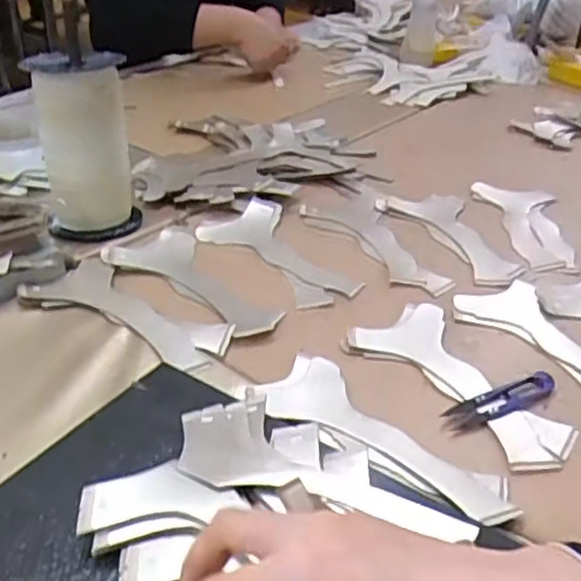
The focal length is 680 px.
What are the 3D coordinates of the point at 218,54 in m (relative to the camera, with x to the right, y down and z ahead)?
(-0.132, -0.431, 1.245)

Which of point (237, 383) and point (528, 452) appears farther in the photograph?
point (237, 383)

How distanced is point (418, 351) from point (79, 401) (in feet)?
0.869

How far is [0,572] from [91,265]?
13.20 inches

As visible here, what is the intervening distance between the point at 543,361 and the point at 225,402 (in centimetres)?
26.3

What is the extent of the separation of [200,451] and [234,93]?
0.895 m

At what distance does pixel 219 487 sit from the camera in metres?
0.382

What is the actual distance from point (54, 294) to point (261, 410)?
0.245 meters

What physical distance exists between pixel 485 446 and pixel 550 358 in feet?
0.407

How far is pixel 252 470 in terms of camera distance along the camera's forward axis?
15.42 inches

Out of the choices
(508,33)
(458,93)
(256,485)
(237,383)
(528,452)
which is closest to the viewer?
(256,485)

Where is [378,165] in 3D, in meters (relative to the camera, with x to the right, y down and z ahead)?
(0.112, -0.159, 0.870)

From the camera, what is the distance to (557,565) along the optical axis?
0.255 metres

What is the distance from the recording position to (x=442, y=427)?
48.9 centimetres

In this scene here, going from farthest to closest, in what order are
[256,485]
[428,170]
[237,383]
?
[428,170] > [237,383] > [256,485]

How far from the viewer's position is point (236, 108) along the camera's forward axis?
3.954 feet

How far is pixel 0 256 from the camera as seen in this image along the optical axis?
0.584 metres

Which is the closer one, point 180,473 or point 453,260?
point 180,473

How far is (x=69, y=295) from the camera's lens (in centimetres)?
59.6

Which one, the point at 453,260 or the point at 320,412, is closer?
the point at 320,412

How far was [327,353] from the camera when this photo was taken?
1.853 ft

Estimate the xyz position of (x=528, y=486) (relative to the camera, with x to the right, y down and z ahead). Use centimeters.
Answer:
(15.4, 12.6, 44.5)

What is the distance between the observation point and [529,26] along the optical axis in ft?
4.513
